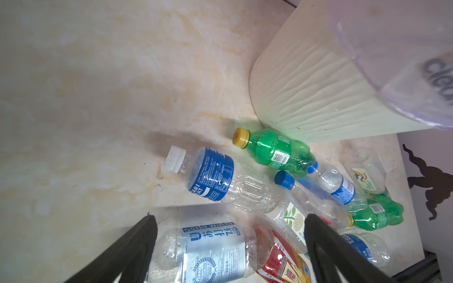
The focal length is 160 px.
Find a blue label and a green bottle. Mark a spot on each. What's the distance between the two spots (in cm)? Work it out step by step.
Blue label: pixel (211, 185), depth ≈ 20.4 cm
Green bottle: pixel (277, 151), depth ≈ 26.0 cm
Gap across the image ≈ 10.8 cm
Depth gap = 26.0 - 20.4 = 5.6 cm
Total distance = √(gap across the image² + depth gap²) = √(10.8² + 5.6²) = 12.2 cm
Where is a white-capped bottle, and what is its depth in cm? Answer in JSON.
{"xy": [365, 242], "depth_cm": 32.6}
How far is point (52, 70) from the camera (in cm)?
20.4
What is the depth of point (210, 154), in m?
0.21
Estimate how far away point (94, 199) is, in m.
0.20
